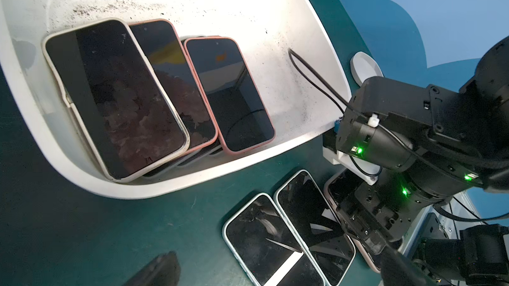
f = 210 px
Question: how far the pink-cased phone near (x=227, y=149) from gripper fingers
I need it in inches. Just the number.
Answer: 6.2

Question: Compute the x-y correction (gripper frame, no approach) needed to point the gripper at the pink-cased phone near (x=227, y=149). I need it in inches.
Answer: 2.4 to the left, 1.3 down

